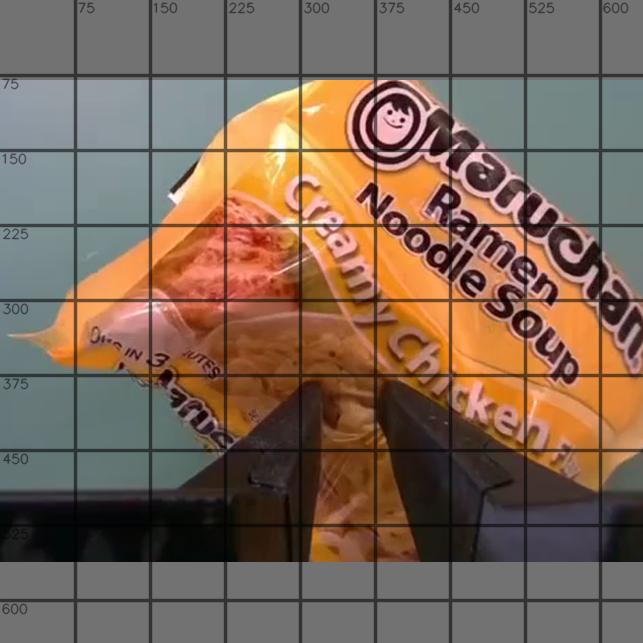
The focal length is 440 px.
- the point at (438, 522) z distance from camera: 7 centimeters
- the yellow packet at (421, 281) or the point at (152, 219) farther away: The point at (152, 219)
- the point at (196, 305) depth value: 9 centimeters
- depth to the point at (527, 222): 10 centimeters
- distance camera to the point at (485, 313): 10 centimeters
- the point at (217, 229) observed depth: 9 centimeters
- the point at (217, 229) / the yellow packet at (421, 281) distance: 5 centimeters
